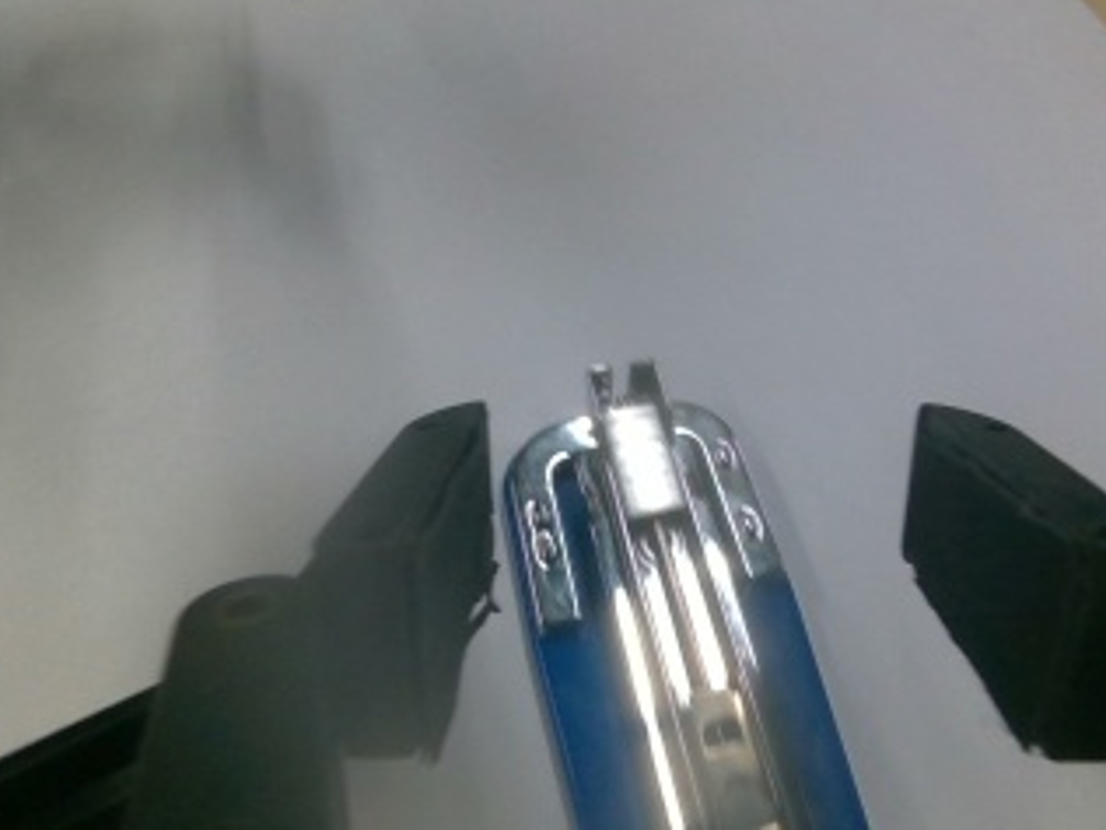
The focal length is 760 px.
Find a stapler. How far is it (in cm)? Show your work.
Location: (663, 583)
Edges: (530, 646), (788, 582)
Span in pixels = √((788 − 530)² + (646 − 582)²) = 266 px
Real span ≈ 5.5 cm
Distance from the camera = focal length × real span / span in pixels = 760 × 5.5 / 266 = 15.7 cm
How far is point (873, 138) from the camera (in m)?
0.26
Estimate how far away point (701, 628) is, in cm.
14.1
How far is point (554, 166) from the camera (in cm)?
24.9
